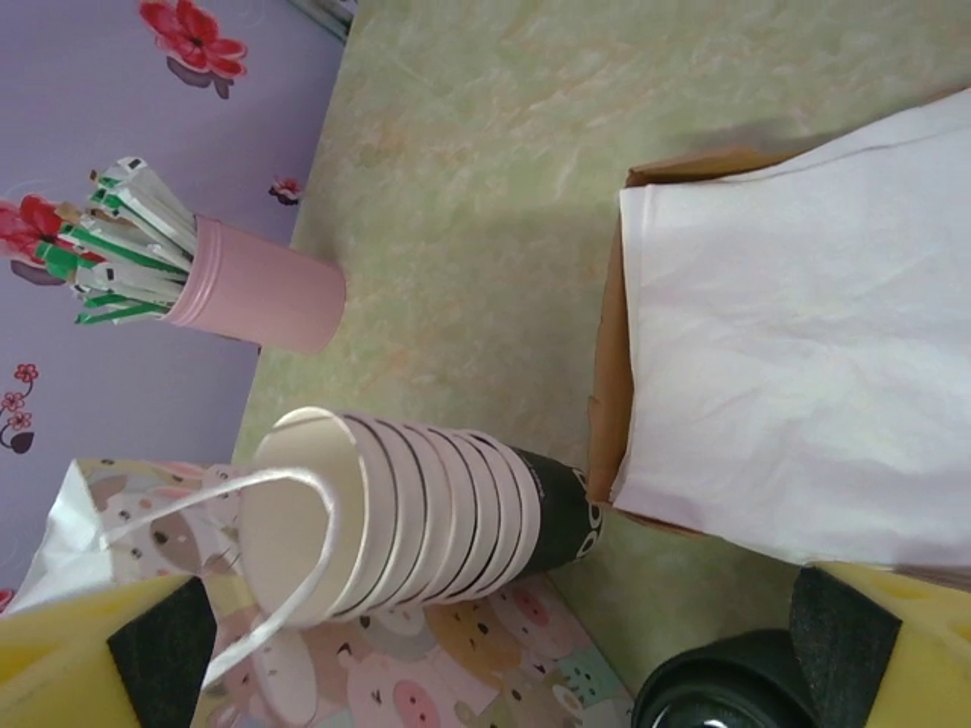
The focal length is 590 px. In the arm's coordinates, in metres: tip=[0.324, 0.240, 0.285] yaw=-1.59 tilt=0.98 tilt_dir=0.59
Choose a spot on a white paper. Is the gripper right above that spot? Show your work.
White paper: at (800, 299)
Going straight down, the gripper lands at: (860, 560)
Offset right in the picture ≈ 0.004 m
Offset up in the picture ≈ 0.128 m
Picture right, in the arm's axes = (cos(yaw), sin(yaw)) = (cos(-1.59), sin(-1.59)) = (-0.019, -1.000)
Picture up, in the arm's axes = (-sin(yaw), cos(yaw)) = (1.000, -0.019)
Move = offset right × picture right + offset up × picture up = 0.004 × (-0.019, -1.000) + 0.128 × (1.000, -0.019) = (0.128, -0.006) m
New position = tip + move = (0.324, 0.240) + (0.128, -0.006) = (0.452, 0.234) m
Distance to move = √(0.128² + (-0.006)²) = 0.128 m
Lined up (within 0.02 m)? 0.128 ≥ 0.02, so no
